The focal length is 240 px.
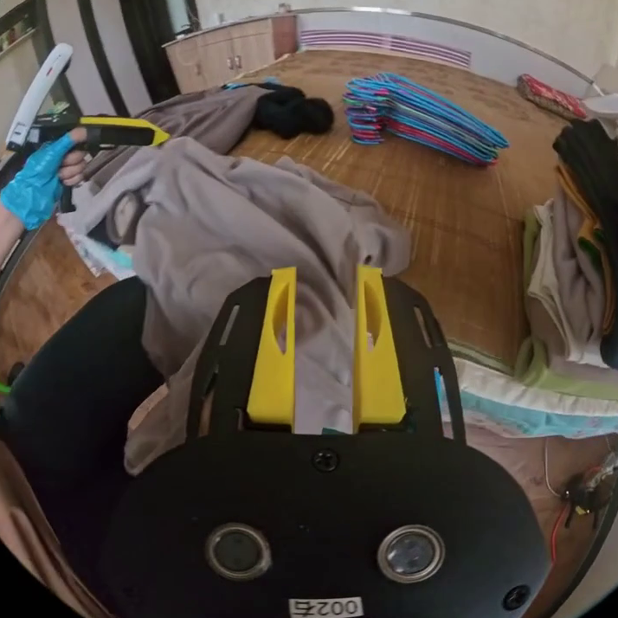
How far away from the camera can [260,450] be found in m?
0.052

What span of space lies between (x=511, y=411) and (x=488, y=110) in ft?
3.755

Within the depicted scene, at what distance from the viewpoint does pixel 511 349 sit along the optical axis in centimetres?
26.2

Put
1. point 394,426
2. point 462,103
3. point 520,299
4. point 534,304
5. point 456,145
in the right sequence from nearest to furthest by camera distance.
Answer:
point 394,426 → point 534,304 → point 520,299 → point 456,145 → point 462,103

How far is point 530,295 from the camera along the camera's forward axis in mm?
252

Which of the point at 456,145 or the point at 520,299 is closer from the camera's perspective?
the point at 520,299

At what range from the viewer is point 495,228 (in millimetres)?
344

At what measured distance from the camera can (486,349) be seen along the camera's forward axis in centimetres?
26.6

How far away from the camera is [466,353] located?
0.266m

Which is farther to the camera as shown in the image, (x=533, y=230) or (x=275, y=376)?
(x=533, y=230)

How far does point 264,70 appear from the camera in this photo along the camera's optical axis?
99.5 cm

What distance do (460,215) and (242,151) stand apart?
503 millimetres

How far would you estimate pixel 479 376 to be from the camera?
25.5cm

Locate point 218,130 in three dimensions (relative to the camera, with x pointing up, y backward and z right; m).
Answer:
(0.432, -0.471, -0.237)

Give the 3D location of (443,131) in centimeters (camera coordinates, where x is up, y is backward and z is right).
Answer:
(37.8, -38.0, 29.5)

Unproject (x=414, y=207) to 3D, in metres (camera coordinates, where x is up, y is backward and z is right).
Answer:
(0.175, -0.372, 0.186)

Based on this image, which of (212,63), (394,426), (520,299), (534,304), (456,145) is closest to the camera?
(394,426)

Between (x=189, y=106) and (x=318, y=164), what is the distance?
65.8 centimetres

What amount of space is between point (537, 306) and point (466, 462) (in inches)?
13.27

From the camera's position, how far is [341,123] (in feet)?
1.729

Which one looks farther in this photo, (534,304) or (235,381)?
(534,304)

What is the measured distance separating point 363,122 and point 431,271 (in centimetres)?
37.5

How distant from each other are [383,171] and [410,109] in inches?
6.81
